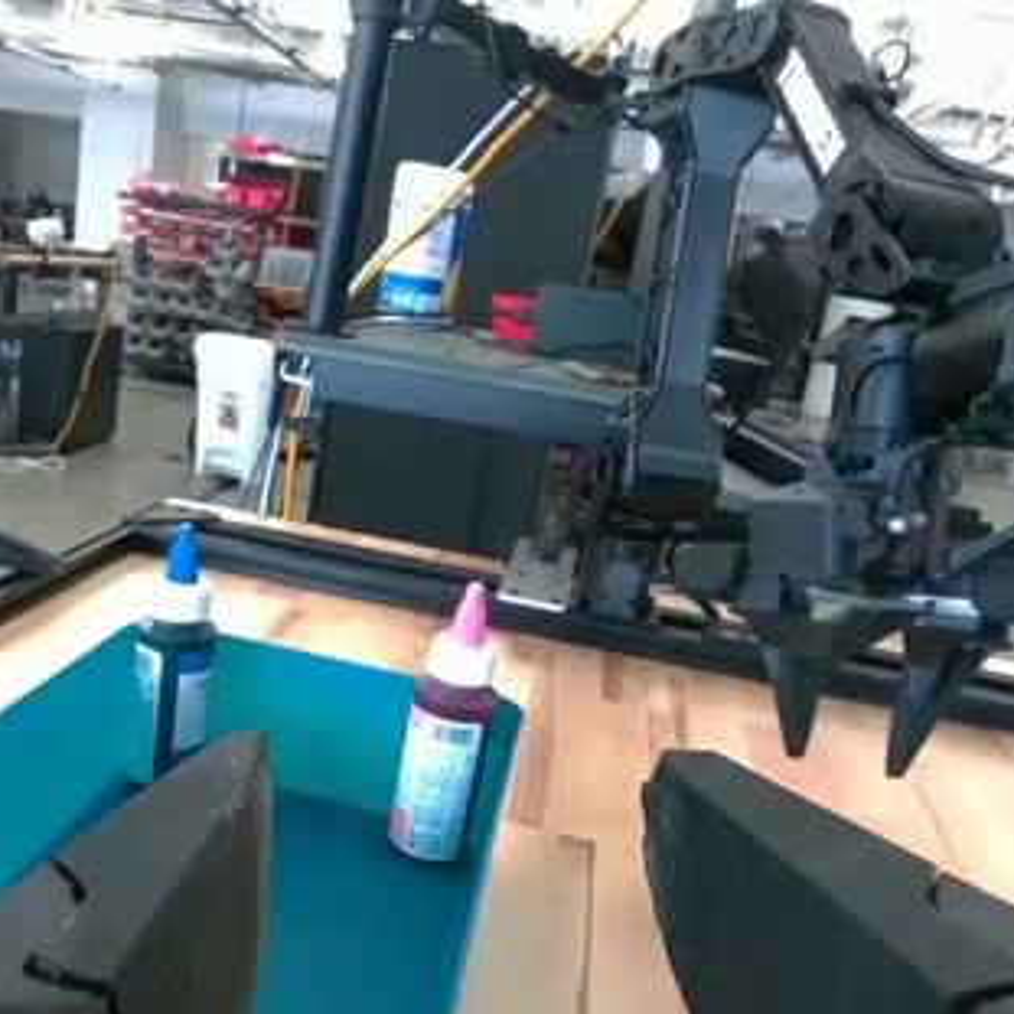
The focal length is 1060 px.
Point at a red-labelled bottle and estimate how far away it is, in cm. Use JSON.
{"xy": [451, 699], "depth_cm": 41.4}
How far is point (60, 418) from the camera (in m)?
3.519
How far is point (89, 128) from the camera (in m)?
4.039
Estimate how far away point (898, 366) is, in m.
0.451
